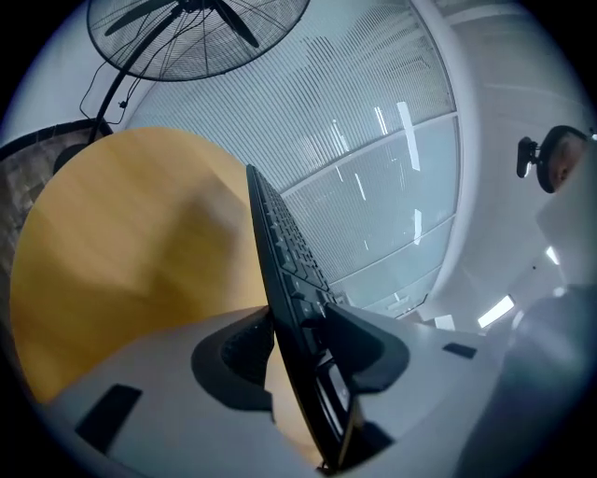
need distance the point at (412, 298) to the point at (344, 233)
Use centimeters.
approximately 262.8 cm
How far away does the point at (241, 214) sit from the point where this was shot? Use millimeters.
approximately 373 mm
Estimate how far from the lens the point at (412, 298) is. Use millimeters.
approximately 2291 mm
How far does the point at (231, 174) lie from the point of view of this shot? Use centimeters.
approximately 43.1 cm
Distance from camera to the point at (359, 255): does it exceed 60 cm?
yes
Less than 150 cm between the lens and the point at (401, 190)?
yes
